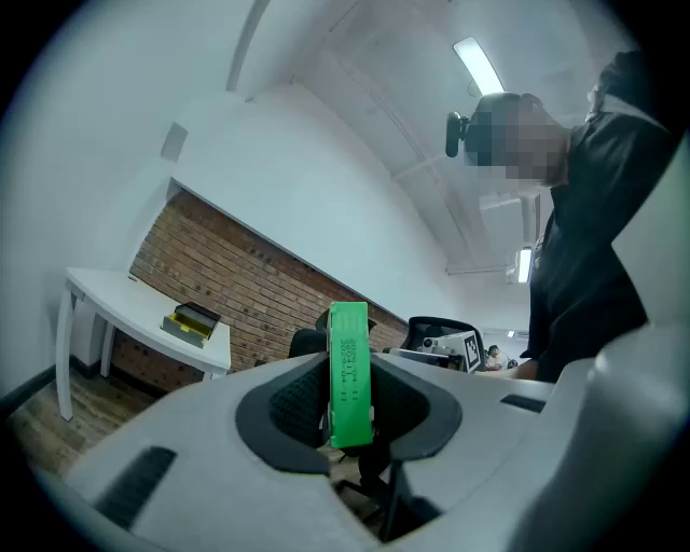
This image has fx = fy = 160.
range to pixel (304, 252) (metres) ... 1.24
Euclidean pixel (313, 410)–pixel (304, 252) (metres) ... 1.22
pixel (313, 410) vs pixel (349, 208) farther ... pixel (349, 208)
